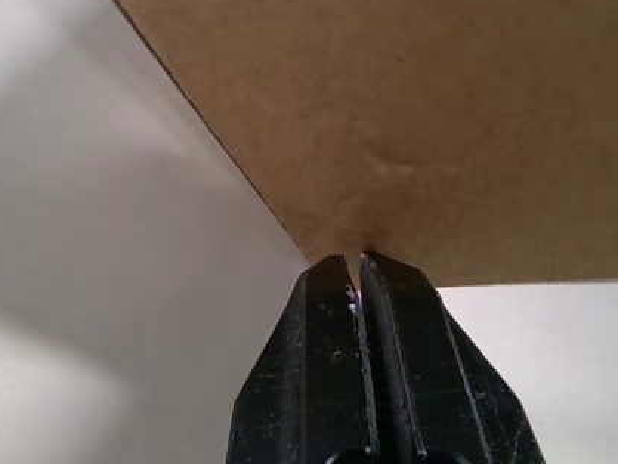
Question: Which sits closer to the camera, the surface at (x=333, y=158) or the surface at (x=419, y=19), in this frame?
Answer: the surface at (x=419, y=19)

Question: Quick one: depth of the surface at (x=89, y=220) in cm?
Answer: 9.6 centimetres

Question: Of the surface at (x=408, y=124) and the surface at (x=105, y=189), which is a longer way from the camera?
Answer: the surface at (x=105, y=189)

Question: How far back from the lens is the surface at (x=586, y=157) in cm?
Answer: 6.8 centimetres

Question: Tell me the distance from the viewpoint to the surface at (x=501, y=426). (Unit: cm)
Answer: 6.3 centimetres

